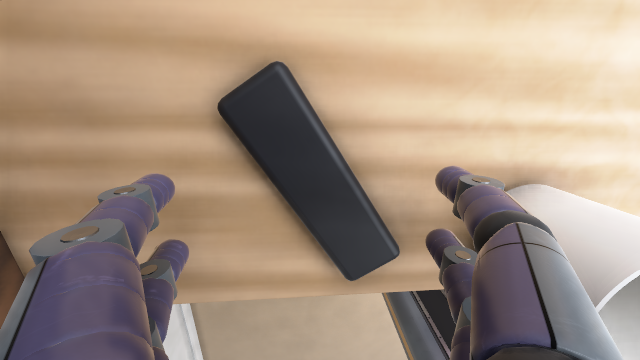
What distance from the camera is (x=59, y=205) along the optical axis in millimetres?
184

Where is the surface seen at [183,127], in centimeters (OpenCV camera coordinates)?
(-9.8, -3.8, 17.1)

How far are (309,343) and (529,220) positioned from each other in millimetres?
2230

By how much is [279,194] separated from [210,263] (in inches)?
3.56

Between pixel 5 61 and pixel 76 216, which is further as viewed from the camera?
pixel 76 216

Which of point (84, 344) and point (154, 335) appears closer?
point (84, 344)

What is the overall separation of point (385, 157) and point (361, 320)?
79.32 inches

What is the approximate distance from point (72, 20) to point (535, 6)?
11.68 inches

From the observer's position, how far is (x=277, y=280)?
22.1 cm

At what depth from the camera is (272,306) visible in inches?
68.73

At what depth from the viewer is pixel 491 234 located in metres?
0.081

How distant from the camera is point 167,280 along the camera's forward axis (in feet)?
0.406

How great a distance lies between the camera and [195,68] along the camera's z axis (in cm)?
15.9

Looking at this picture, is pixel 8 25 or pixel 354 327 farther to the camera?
pixel 354 327

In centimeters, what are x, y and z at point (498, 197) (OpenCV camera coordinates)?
(7.3, 0.7, 9.7)

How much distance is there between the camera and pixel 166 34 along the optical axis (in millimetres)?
152

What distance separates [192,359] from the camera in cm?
174.4

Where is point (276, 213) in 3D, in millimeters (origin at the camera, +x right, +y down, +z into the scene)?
(-36, 28, 198)

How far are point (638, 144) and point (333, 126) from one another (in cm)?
25.6

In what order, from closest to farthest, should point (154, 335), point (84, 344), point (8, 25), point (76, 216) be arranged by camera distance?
point (84, 344)
point (154, 335)
point (8, 25)
point (76, 216)

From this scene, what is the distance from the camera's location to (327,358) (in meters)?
1.966

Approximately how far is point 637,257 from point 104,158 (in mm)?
326

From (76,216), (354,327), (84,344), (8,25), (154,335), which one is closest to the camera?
(84,344)
